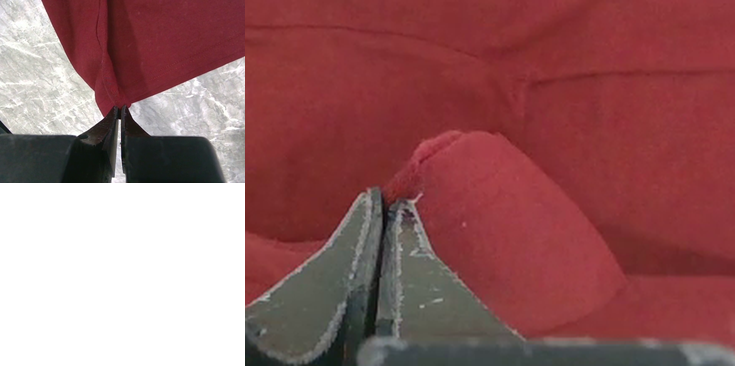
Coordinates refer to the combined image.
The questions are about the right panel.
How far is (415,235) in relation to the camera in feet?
0.38

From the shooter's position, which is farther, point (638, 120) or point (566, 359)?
point (638, 120)

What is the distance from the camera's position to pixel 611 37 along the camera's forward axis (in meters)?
0.43

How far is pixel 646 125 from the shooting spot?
0.45 metres

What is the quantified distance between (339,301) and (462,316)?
0.053 feet

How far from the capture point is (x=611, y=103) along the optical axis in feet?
1.44

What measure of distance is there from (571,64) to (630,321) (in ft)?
0.54

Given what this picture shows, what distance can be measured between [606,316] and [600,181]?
0.278 ft

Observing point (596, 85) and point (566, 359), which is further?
point (596, 85)

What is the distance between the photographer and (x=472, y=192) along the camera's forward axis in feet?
0.86

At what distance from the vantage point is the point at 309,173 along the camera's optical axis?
37.3cm

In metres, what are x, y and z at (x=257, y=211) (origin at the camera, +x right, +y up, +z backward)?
(-0.132, -0.016, -0.362)

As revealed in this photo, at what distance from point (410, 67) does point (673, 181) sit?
19.3 cm

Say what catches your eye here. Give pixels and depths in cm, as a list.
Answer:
- t-shirt (552, 133): 42.4 cm

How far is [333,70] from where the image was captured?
378 mm

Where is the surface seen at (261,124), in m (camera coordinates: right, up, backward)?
(-0.131, 0.033, -0.363)

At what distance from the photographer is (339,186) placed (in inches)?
14.91
